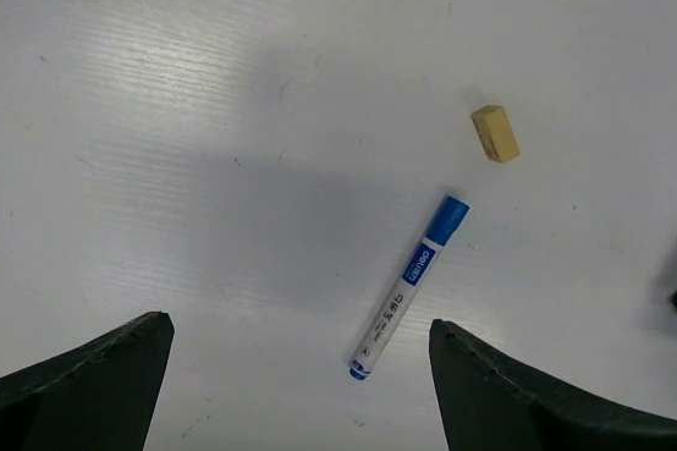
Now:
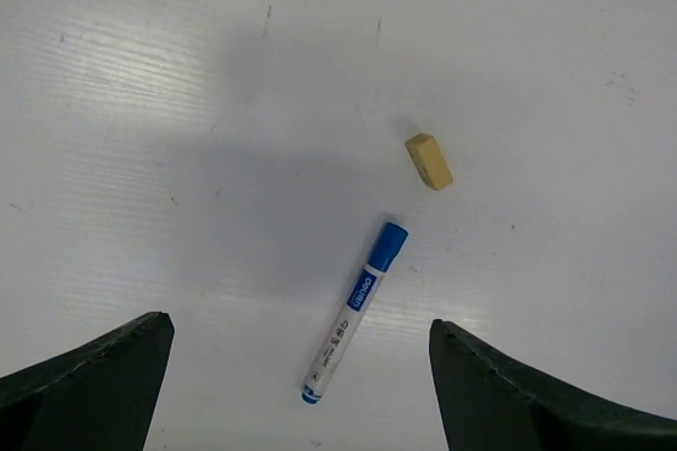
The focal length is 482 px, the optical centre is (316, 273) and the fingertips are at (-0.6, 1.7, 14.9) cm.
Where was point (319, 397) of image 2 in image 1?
[368, 374]
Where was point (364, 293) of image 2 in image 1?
[421, 267]
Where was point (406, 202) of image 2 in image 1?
[468, 175]
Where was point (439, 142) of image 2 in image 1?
[508, 113]
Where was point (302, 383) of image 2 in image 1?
[350, 358]
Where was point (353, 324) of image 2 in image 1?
[408, 299]
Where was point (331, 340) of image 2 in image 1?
[384, 314]
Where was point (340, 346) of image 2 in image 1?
[392, 321]
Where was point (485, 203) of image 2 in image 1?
[548, 181]
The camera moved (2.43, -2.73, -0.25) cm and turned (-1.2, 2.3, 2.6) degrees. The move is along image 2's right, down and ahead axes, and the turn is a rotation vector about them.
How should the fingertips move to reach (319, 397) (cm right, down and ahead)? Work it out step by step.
Match in image 1: (368, 374)
Lens distortion: small
Without the rotation = (368, 374) rotated by (1.2, -2.3, -2.6) degrees = (353, 361)
Shift in y = 361 − 397 = -36 px
Pixels from centre = 361 − 273 = 88 px
Depth = (focal length × move down − pixels from centre × move ahead) ÷ shift = (482 × (-2.73) − 88 × (-0.25)) ÷ (-36) = (-1315.86 − (-22)) ÷ (-36) = -1293.86 ÷ (-36) = 35.9 cm
Right of the camera = (x − centre x) × depth ÷ focal length = (319 − 316) × 35.9 ÷ 482 = 0.2 cm
Down from the camera = (y − centre y) × depth ÷ focal length = (397 − 273) × 35.9 ÷ 482 = 9.2 cm
Offset = (right, down, depth) − fingertips = (0.2, 9.2, 35.9) − (-0.6, 1.7, 14.9) = (0.8, 7.5, 21.0) cm
Between the fingers? no
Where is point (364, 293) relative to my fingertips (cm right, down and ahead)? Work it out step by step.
Match in image 1: (421, 267)
Lens distortion: small
Without the rotation = (421, 267) rotated by (1.2, -2.3, -2.6) degrees = (400, 253)
Shift in y = 253 − 293 = -40 px
Pixels from centre = 253 − 273 = -20 px
Depth = (focal length × move down − pixels from centre × move ahead) ÷ shift = (482 × (-2.73) − (-20) × (-0.25)) ÷ (-40) = (-1315.86 − 5) ÷ (-40) = -1320.86 ÷ (-40) = 33.0 cm
Right of the camera = (x − centre x) × depth ÷ focal length = (364 − 316) × 33.0 ÷ 482 = 3.3 cm
Down from the camera = (y − centre y) × depth ÷ focal length = (293 − 273) × 33.0 ÷ 482 = 1.4 cm
Offset = (right, down, depth) − fingertips = (3.3, 1.4, 33.0) − (-0.6, 1.7, 14.9) = (3.9, -0.3, 18.1) cm
Between the fingers? no
